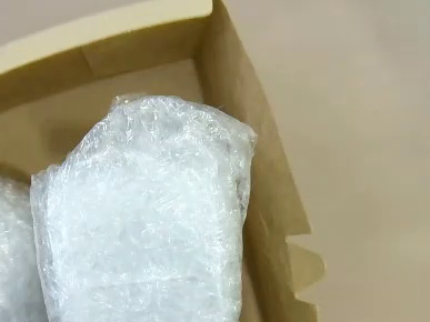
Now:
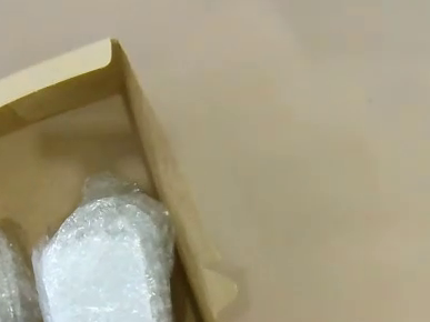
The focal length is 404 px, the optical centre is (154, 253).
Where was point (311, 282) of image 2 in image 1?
[370, 274]
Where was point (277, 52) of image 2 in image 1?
[348, 38]
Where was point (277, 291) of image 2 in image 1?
[336, 280]
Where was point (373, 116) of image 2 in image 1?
out of view
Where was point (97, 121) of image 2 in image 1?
[165, 85]
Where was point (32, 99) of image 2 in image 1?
[119, 42]
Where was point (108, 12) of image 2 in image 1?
out of view
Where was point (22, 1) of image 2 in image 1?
out of view
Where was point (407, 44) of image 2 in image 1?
out of view
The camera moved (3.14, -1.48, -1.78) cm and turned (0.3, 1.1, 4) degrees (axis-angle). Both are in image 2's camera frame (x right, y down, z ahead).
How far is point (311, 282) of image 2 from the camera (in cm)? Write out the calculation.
Same point in image 1: (370, 274)
Lens distortion: too large to triangulate
Depth by eye ≈ 26.1 cm
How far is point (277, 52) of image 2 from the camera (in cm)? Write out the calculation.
Same point in image 1: (348, 38)
Lens distortion: too large to triangulate
Depth by eye ≈ 24.1 cm
